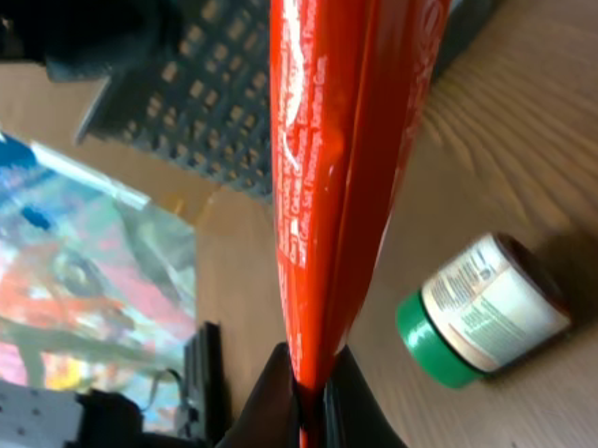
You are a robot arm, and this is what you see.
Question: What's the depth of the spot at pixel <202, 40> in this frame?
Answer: About 39.2 cm

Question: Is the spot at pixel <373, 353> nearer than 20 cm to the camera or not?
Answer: No

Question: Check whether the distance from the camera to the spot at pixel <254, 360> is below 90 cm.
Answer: Yes

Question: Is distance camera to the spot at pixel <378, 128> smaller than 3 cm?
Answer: No

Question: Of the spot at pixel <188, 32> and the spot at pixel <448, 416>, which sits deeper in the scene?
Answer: The spot at pixel <188, 32>

